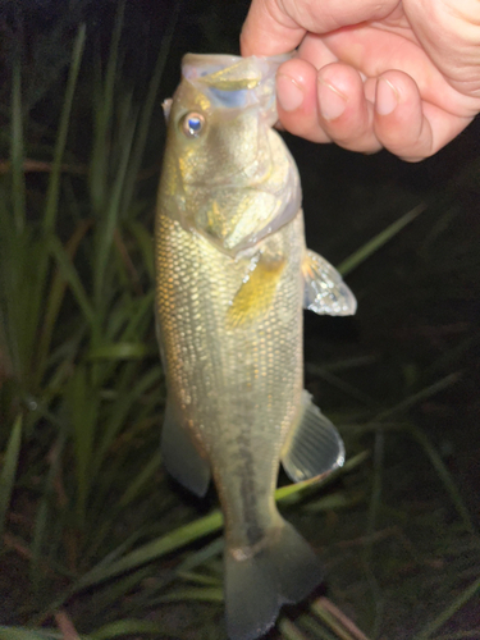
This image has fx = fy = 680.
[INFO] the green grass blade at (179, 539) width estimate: 0.8 cm
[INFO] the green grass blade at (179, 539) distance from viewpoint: 33.4 cm
